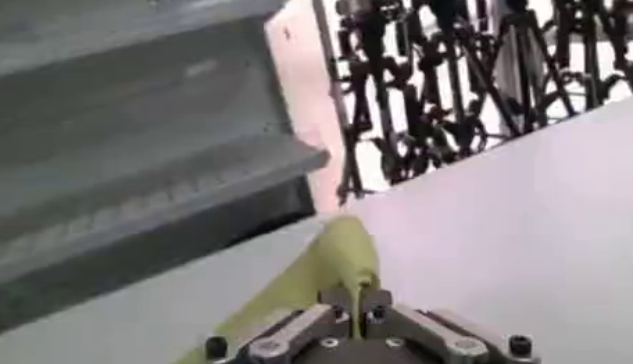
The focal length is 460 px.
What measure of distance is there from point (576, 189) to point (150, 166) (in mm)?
1066

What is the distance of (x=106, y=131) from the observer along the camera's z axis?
119.5cm

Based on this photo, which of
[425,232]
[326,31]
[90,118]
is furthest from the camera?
[90,118]

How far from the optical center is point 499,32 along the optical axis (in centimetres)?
149.3

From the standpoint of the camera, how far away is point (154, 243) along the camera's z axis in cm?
125.9

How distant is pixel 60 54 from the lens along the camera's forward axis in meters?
0.84

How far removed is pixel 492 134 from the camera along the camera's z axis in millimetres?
1584

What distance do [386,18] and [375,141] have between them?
36.6 cm

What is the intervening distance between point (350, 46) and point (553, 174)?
87.6 centimetres

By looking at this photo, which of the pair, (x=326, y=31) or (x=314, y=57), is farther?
(x=314, y=57)

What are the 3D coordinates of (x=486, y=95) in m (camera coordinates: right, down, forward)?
(0.566, -0.288, 1.509)

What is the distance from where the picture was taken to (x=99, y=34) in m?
0.85

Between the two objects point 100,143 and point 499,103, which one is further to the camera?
point 499,103

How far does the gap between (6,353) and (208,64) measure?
3.117 feet

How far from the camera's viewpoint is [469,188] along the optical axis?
53.2 cm

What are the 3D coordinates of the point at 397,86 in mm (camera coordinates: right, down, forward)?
(208, -243, 1164)

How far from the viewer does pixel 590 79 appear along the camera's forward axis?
136.4cm

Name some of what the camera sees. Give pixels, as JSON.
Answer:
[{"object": "fabric", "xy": [346, 256]}]
